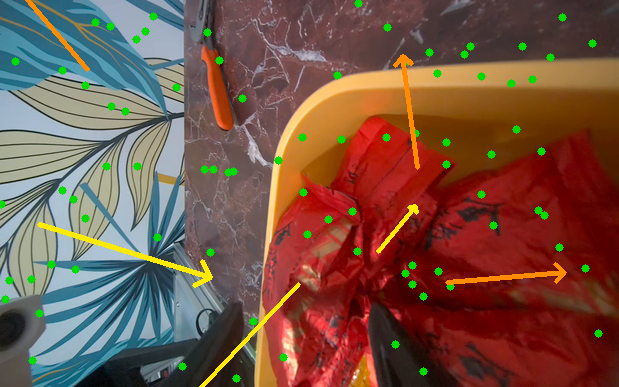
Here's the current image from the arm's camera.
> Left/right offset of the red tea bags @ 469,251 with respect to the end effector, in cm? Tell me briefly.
7 cm to the right.
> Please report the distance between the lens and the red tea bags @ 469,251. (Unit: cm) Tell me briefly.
The camera is 9 cm from the red tea bags @ 469,251.
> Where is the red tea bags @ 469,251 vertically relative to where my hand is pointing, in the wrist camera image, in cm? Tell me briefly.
3 cm up in the tool frame.
